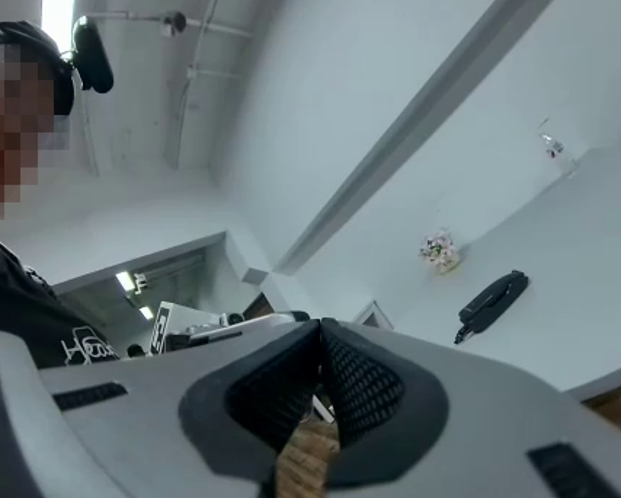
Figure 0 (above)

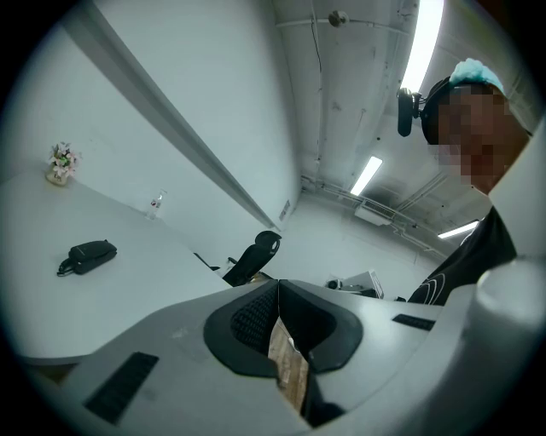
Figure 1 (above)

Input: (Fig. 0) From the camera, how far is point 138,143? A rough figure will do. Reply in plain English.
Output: 189 centimeters.
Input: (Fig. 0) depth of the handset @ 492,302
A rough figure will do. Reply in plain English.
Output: About 40 centimeters from the camera.
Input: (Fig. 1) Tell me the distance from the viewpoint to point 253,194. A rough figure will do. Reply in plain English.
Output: 181 centimeters, roughly.
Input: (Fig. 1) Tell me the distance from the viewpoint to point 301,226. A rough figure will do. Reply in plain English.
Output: 382 centimeters from the camera.
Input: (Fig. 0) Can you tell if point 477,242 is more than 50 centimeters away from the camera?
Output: yes
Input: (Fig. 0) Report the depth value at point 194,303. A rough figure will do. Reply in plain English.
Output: The depth is 592 centimeters.
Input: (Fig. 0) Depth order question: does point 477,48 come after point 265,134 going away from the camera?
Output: no
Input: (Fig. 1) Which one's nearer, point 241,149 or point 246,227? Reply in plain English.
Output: Point 241,149 sits closer.
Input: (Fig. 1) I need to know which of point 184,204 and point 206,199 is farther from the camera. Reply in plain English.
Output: Point 206,199 is more distant.
